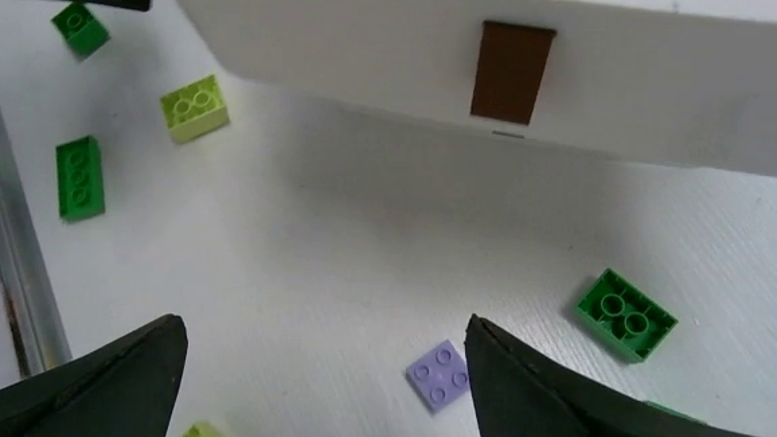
1. Suppose the purple brick at pixel (437, 375) was accidentally set down in the dark green brick at pixel (623, 316)'s spot. To return it, should it go right or left in this view? Format: JSON
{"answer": "left"}
2. If you flipped this picture across its horizontal axis, on which side of the purple brick at pixel (437, 375) would the yellow-green lego at pixel (195, 110) be: right or left? Format: JSON
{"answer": "left"}
3. Would a leftward swipe starting at the dark green brick at pixel (623, 316), as seen by the camera, head toward the yellow-green lego at pixel (195, 110)? Format: JSON
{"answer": "yes"}
